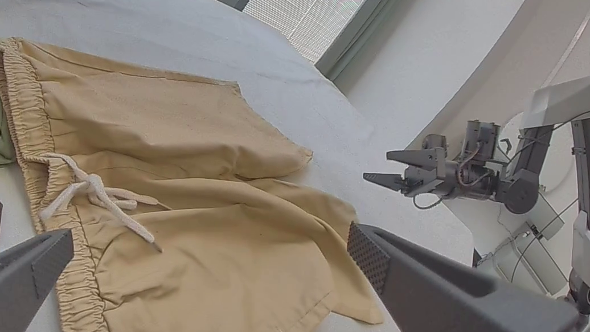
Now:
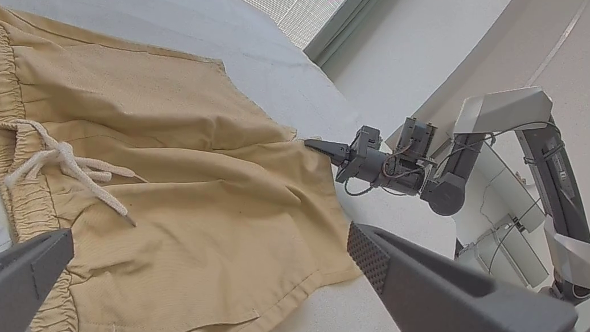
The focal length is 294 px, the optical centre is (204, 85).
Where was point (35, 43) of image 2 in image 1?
[61, 78]
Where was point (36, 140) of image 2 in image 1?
[67, 173]
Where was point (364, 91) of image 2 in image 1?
[377, 104]
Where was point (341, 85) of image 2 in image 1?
[354, 99]
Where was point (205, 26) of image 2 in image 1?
[219, 46]
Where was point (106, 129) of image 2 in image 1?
[132, 159]
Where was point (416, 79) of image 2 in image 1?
[430, 88]
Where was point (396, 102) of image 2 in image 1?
[410, 114]
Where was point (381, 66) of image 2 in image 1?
[394, 76]
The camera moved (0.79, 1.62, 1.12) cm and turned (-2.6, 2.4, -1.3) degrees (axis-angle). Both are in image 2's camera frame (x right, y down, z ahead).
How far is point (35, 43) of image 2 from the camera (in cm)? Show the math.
Match in image 1: (61, 78)
Lens distortion: too large to triangulate
Depth ≈ 24.3 cm
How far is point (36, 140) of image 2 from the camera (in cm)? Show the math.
Match in image 1: (67, 173)
Lens distortion: too large to triangulate
Depth ≈ 20.5 cm
